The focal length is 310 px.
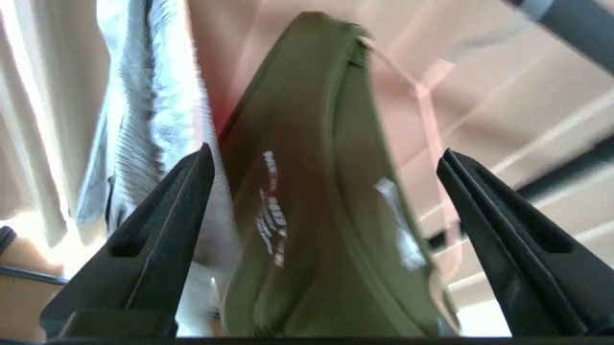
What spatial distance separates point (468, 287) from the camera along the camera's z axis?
0.984 m

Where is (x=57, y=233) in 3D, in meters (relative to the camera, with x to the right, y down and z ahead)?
(-0.664, 0.163, 0.830)

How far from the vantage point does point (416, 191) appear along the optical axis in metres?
0.642

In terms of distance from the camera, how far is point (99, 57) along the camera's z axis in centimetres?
38.2

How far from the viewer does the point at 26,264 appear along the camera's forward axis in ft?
2.761

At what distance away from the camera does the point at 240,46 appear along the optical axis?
41.6 centimetres

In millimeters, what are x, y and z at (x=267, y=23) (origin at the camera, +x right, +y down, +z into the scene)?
(-48, -188, 393)

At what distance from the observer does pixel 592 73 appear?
1.272 ft

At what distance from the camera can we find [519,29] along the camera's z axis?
0.334 meters

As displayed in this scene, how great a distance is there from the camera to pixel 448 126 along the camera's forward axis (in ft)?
1.564

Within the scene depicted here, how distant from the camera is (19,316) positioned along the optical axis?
2.623ft
